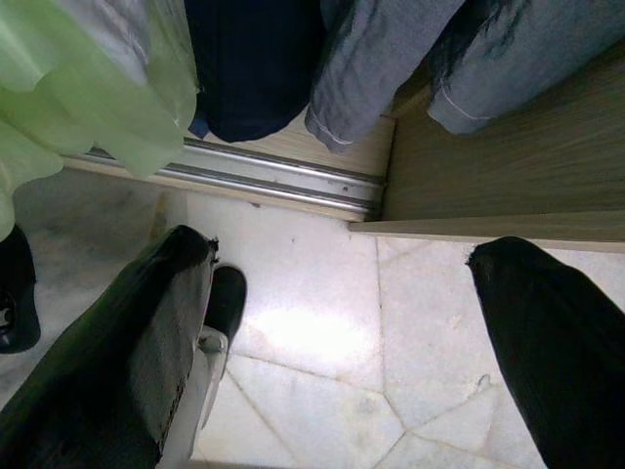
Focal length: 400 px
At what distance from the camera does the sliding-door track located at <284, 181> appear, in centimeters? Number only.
56.9

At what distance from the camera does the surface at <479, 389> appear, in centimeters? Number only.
69.0

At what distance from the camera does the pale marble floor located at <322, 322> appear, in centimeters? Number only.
65.9

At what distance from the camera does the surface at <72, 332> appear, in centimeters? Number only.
6.1

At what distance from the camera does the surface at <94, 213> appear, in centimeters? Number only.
61.4

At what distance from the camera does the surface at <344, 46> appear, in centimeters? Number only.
21.3

